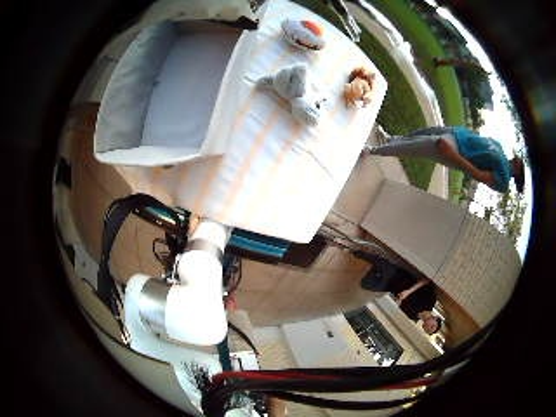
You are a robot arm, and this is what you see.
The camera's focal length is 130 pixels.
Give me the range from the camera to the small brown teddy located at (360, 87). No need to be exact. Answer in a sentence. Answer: Along the camera's viewing axis, the small brown teddy located at (360, 87) is 26 cm out.
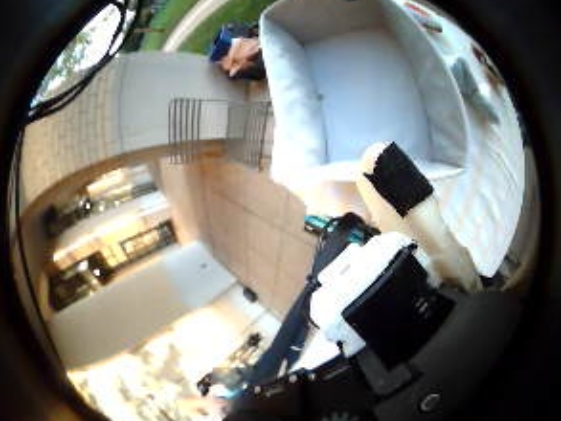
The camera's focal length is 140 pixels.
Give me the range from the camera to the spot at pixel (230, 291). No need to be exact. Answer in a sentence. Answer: Along the camera's viewing axis, the spot at pixel (230, 291) is 295 cm out.
